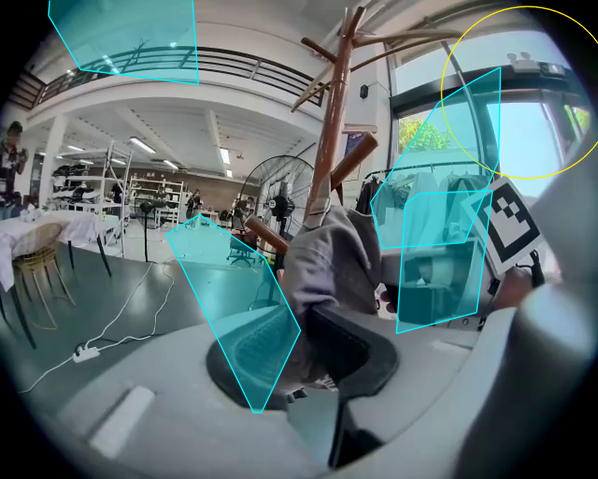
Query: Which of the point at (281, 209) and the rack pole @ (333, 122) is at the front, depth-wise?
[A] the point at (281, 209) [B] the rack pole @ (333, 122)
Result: [B] the rack pole @ (333, 122)
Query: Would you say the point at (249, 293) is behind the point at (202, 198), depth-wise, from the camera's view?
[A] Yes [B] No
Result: [B] No
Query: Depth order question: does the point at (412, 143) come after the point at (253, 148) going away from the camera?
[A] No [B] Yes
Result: [A] No
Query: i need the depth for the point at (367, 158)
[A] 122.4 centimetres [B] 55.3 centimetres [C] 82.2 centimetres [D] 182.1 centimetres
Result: [A] 122.4 centimetres
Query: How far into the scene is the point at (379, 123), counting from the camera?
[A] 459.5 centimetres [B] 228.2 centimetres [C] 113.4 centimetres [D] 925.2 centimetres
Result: [C] 113.4 centimetres
